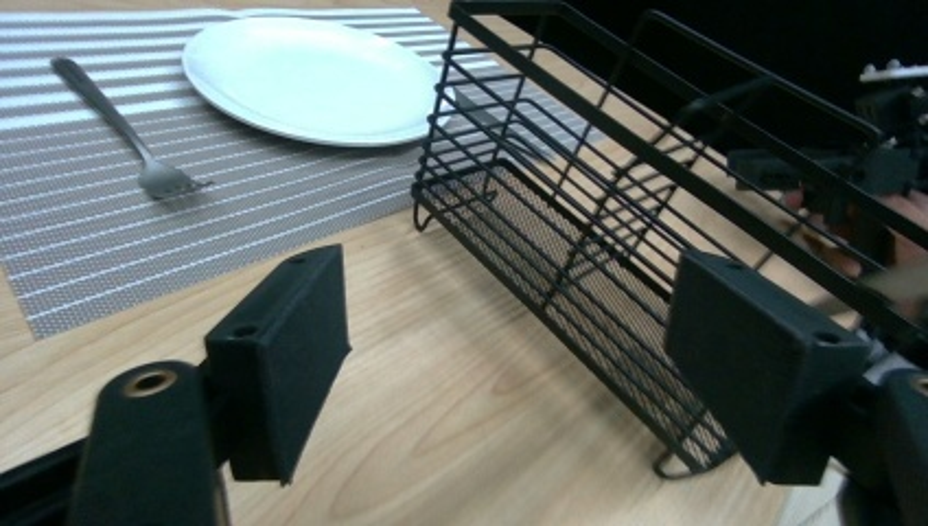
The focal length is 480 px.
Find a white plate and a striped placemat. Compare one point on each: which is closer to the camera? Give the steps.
White plate: pixel (311, 79), depth ~ 38.0 cm
Striped placemat: pixel (103, 248), depth ~ 22.5 cm
Comparison: 22.5 < 38.0
Closer to the camera: striped placemat
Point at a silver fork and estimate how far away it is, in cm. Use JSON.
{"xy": [165, 183], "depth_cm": 26.1}
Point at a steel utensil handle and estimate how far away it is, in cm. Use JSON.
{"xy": [73, 73], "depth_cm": 30.5}
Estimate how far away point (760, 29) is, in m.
1.024
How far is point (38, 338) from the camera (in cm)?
18.8
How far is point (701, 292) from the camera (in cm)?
9.1
